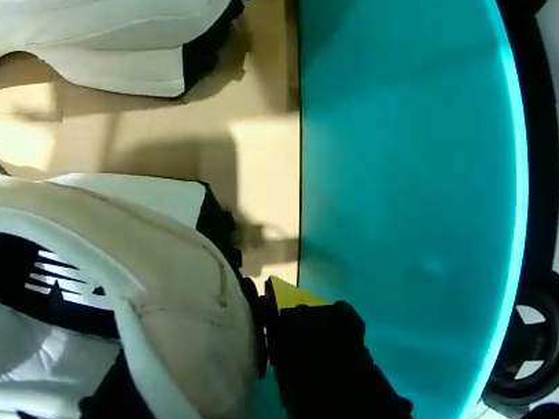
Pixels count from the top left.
So how far away from us is the point at (323, 252) in this picture?
15.6 cm
How far are the point at (238, 186) and the point at (335, 102) from each other?
7.1 cm
the depth at the point at (416, 304)?
9.2 cm
How far is the point at (335, 102) from where the picture was taken?
13.7 cm
Report the point-to-point distance between the point at (59, 29) and the point at (356, 2).
13.0 cm
Is the separation between the point at (356, 2) and the camera under 18 cm? Answer yes or no.
Yes
What is the depth value of the point at (238, 186)?
16.5 cm
Calculate the distance from the point at (416, 304) to the point at (305, 77).
14.1 cm
